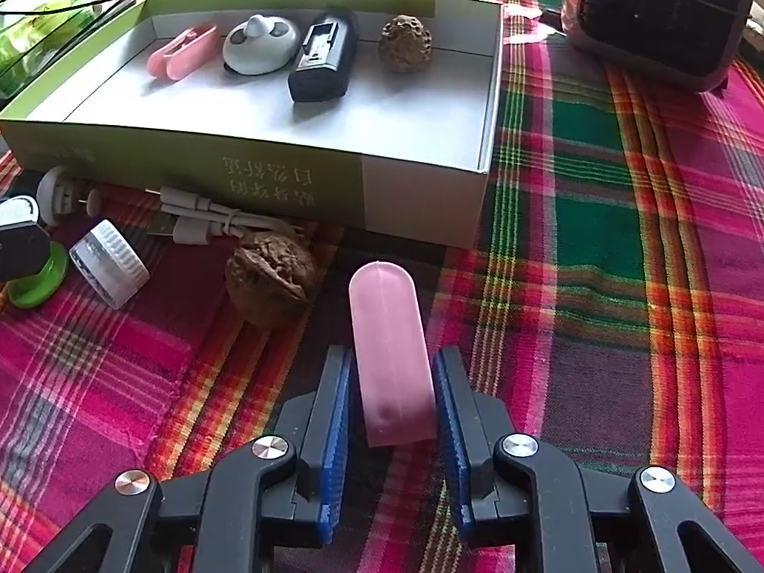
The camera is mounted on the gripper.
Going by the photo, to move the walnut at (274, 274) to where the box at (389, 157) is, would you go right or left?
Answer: right
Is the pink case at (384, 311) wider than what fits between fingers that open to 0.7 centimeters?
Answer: yes
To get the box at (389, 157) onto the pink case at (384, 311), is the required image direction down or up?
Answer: down
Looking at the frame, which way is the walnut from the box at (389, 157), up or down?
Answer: down
